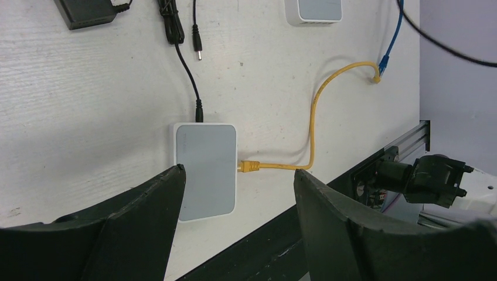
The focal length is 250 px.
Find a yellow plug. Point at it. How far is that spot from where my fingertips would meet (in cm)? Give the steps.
Where the fingertips would meet: at (238, 172), depth ~ 14.9 cm
Yellow plug: at (250, 166), depth ~ 29.9 cm
Ahead = object depth - fingertip depth = 29.9 - 14.9 = 15.0 cm
Right of the fingertips ~ 0.9 cm
Down from the fingertips ~ 1.0 cm
Total distance = sqrt(ahead**2 + right**2 + down**2) = sqrt(15.0**2 + 0.9**2 + 1.0**2) = 15.1 cm
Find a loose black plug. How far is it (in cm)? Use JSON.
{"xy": [198, 50], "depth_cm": 26.9}
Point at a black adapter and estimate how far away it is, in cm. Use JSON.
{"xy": [85, 14], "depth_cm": 19.1}
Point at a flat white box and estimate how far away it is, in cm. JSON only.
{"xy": [205, 170], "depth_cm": 26.4}
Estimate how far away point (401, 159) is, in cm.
63.0
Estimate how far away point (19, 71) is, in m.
0.188
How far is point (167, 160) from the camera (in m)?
0.266
